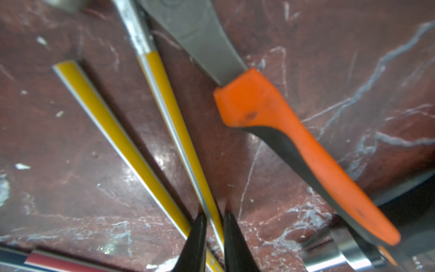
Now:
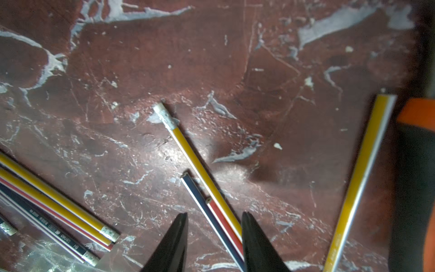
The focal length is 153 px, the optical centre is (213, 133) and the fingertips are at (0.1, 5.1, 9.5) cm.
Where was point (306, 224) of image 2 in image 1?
[141, 225]
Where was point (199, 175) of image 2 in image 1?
out of view
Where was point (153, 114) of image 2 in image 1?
out of view
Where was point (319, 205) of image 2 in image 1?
[129, 202]
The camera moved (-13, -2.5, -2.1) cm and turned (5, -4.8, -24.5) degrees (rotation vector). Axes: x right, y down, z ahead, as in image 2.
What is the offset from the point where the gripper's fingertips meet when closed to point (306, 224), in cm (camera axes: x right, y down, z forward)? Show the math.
In image 1: (141, 225)
Lens distortion: small
Corrected for the turn = (141, 225) rotated by (-5, 4.8, 24.5) degrees = (119, 203)
Disparity in x = 119 - 306 = -187 px
Pixels from centre = 119 - 213 = -94 px
Depth = (focal length × move right - pixels from centre × move ahead) / disparity = (153 × (-13) - (-94) × (-2.1)) / (-187) = (-1989 - 197.4) / (-187) = -2186.4 / (-187) = 11.7 cm
Right of the camera ≈ 7.1 cm
Down from the camera ≈ 6.5 cm
Offset = (right, down, depth) - fingertips = (7.1, 6.5, 11.7) - (0.1, 5.1, 9.5) = (7.0, 1.4, 2.2) cm
Between the fingers? no
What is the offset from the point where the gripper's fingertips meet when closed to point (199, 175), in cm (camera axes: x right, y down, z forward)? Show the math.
In image 1: out of view, so can't triangulate
Depth ≈ 12.0 cm
Right of the camera ≈ -1.1 cm
Down from the camera ≈ 3.0 cm
Offset = (right, down, depth) - fingertips = (-1.1, 3.0, 12.0) - (0.1, 5.1, 9.5) = (-1.2, -2.1, 2.5) cm
Between the fingers? no
